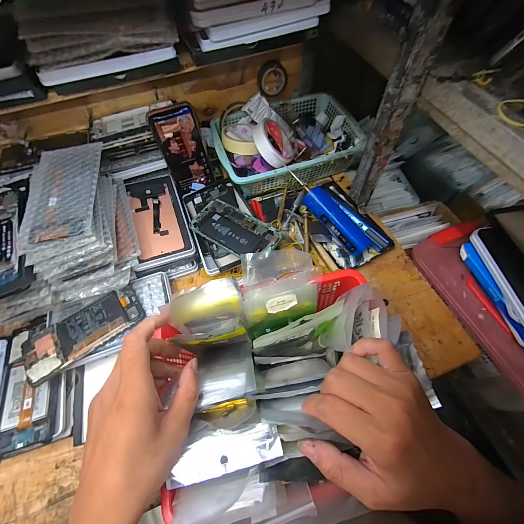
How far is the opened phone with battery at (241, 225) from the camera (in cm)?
43.6
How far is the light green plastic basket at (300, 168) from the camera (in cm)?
52.8
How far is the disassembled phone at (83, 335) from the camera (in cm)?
37.6
